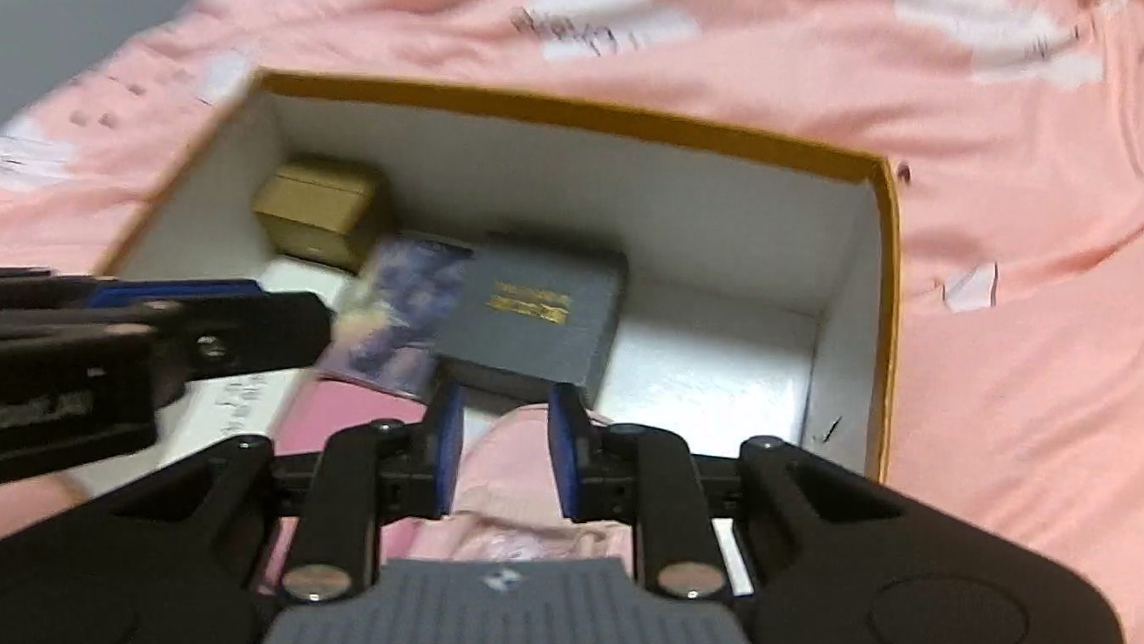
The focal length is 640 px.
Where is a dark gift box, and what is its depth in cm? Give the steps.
Location: (538, 312)
Edges: (459, 304), (613, 336)
Apparent size = sqrt((613 - 459)^2 + (336 - 304)^2) = 157 px
True size: about 7.3 cm
Depth = focal length * true size / apparent size = 640 * 7.3 / 157 = 29.8 cm
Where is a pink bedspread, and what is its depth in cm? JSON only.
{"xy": [1015, 58], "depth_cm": 41.3}
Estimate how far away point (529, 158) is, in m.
0.286
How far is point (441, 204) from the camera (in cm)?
33.7
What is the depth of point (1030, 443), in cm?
17.9
